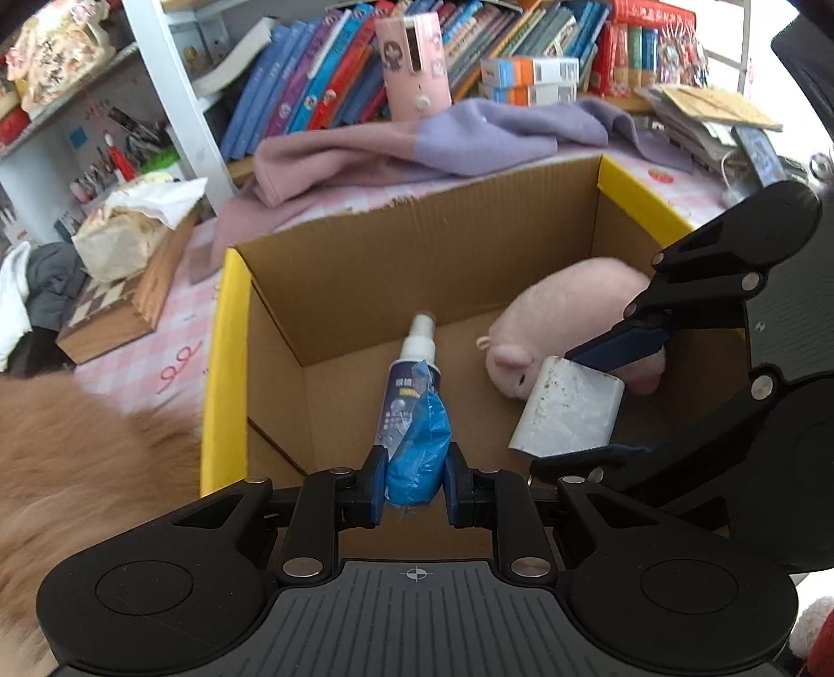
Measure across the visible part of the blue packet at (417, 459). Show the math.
Actual span ≈ 4.3 cm
Opposite edges: (406, 507), (435, 391)
Apparent span = √((435 − 406)² + (507 − 391)²) = 120 px
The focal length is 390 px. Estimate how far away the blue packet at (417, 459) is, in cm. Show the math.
Distance = focal length × actual span ÷ apparent span = 390 × 4.3 ÷ 120 = 14.0 cm
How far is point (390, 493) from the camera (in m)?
0.129
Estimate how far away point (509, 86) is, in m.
0.432
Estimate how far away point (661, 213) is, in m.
0.170
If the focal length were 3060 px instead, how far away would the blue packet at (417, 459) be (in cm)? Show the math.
Distance = focal length × actual span ÷ apparent span = 3060 × 4.3 ÷ 120 = 109.7 cm
